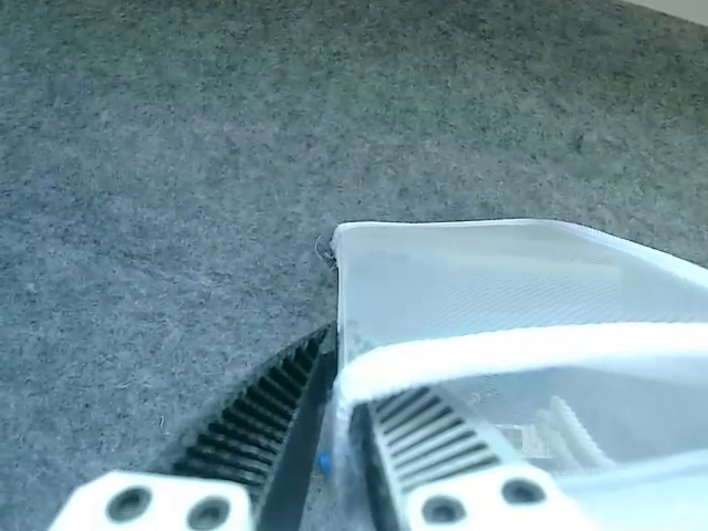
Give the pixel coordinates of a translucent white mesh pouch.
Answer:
(498, 288)

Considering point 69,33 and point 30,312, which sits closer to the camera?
point 30,312

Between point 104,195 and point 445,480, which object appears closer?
point 445,480

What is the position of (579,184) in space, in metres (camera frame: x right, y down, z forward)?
(0.142, -0.049, 0.319)

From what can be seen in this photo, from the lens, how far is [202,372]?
0.254 m

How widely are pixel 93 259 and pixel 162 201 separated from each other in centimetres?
4.6

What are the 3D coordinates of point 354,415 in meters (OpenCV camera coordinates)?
(0.000, 0.032, 0.103)

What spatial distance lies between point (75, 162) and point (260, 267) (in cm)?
11.8

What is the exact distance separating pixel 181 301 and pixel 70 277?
0.189ft

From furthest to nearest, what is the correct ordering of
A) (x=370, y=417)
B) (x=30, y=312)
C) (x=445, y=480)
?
(x=30, y=312), (x=370, y=417), (x=445, y=480)

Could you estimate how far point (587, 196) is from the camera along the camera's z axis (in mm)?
317

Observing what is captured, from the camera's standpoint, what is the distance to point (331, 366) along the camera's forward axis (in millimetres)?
125

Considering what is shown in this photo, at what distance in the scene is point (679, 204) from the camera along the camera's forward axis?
1.067 ft

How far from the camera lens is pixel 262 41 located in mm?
321

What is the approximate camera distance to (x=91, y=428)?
23.9cm

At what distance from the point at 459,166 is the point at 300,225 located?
10.7cm

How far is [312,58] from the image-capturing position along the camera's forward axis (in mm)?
322

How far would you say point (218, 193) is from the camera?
28.5 centimetres
